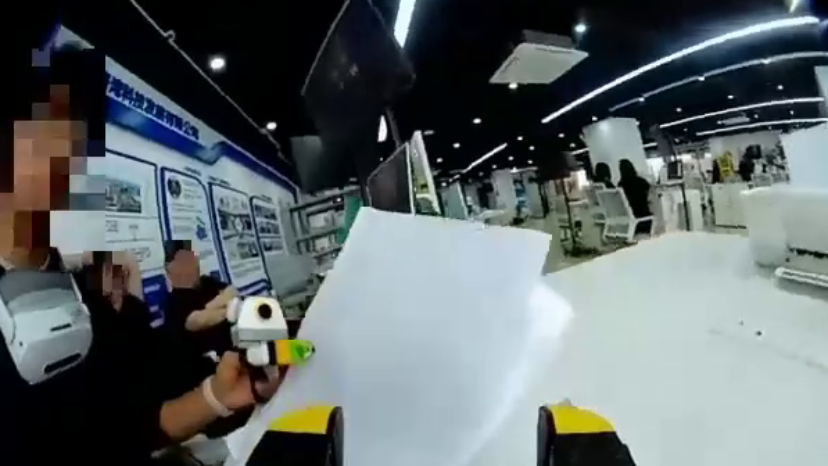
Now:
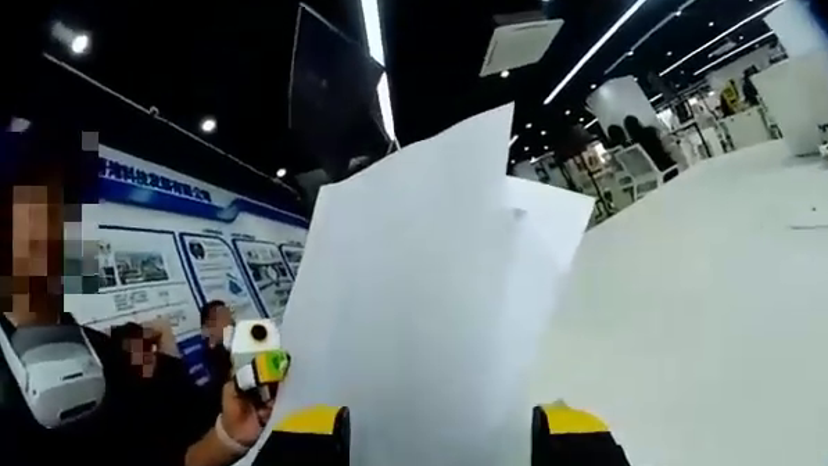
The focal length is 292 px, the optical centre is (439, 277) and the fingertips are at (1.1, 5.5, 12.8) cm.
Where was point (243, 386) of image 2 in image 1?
[253, 361]
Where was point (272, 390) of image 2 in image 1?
[282, 370]
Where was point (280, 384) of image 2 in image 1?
[292, 367]
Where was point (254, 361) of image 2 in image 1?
[272, 343]
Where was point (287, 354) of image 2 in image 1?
[313, 347]
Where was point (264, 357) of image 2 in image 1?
[286, 343]
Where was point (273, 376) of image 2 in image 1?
[293, 361]
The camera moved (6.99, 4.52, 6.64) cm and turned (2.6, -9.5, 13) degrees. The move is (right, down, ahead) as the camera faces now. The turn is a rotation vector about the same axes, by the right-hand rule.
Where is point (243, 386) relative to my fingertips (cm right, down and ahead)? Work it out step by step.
Same point in image 1: (253, 361)
Lens distortion: too large to triangulate
Depth by eye ≈ 23.4 cm
Right of the camera ≈ -20.0 cm
Down from the camera ≈ 11.2 cm
From the fingertips = (right, down, depth) − fingertips = (-20.0, 11.2, 23.4) − (1.1, 5.5, 12.8) = (-21.1, 5.7, 10.6) cm
Between the fingers? no
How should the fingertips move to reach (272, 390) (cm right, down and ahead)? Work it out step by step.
Same point in image 1: (282, 370)
Lens distortion: too large to triangulate
Depth by eye ≈ 26.9 cm
Right of the camera ≈ -18.6 cm
Down from the camera ≈ 12.6 cm
From the fingertips = (right, down, depth) − fingertips = (-18.6, 12.6, 26.9) − (1.1, 5.5, 12.8) = (-19.7, 7.1, 14.1) cm
Between the fingers? no
